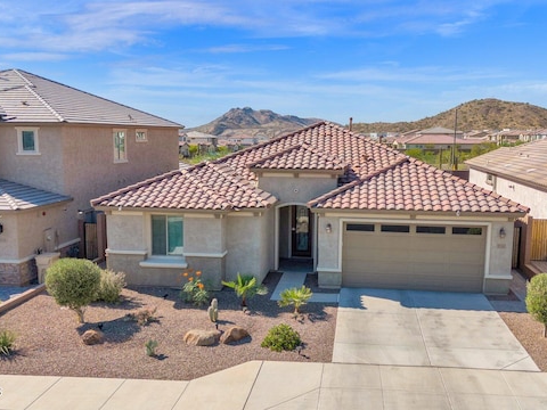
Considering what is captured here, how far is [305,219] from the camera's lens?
1909 centimetres

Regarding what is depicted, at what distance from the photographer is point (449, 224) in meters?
15.1

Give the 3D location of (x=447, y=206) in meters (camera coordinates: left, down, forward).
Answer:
(-5.14, 0.05, 14.88)

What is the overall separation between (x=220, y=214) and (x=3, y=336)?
637 cm

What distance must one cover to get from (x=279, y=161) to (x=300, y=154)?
91 cm

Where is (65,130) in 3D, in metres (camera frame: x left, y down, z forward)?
(7.76, -2.79, 19.50)

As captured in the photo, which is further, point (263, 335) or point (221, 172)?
point (221, 172)

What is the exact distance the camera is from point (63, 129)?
1937 centimetres

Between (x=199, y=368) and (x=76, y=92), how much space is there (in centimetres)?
1892

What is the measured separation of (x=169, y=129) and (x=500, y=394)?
72.3 feet

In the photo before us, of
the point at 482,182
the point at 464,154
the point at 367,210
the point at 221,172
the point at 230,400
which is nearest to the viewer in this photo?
the point at 230,400

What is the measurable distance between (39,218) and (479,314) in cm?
1450

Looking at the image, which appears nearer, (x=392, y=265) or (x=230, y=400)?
(x=230, y=400)

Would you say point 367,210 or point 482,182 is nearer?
point 367,210

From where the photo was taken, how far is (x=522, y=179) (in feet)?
74.8

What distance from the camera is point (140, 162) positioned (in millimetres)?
25271

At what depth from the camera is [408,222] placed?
15.2 m

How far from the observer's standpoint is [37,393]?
9742 mm

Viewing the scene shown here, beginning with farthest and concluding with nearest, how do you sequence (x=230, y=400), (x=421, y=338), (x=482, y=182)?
1. (x=482, y=182)
2. (x=421, y=338)
3. (x=230, y=400)

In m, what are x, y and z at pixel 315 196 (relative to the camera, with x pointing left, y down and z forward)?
(-1.43, -0.29, 17.47)

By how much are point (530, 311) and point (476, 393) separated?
3.30 meters

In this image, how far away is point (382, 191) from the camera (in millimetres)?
15841

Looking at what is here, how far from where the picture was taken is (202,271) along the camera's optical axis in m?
15.7
